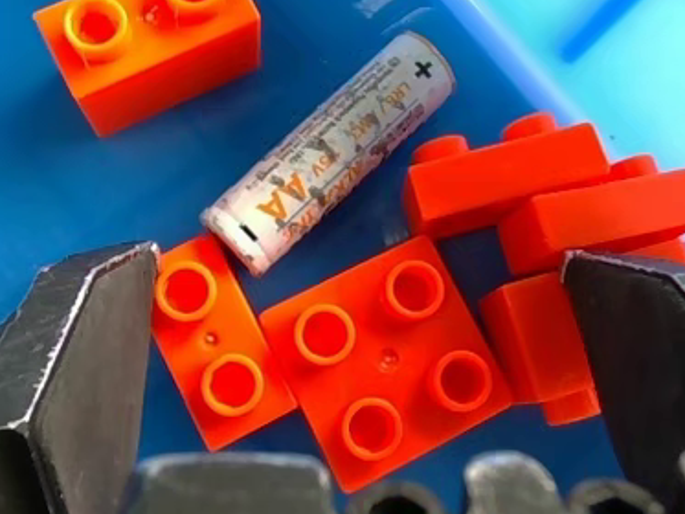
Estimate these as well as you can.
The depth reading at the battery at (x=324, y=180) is 11.3 centimetres.
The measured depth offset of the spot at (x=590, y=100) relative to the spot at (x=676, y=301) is 5.4 centimetres.
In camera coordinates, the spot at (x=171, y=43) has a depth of 10.8 centimetres.
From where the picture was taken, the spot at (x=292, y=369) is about 10.9 centimetres away.
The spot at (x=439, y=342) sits 11.2 centimetres from the camera.
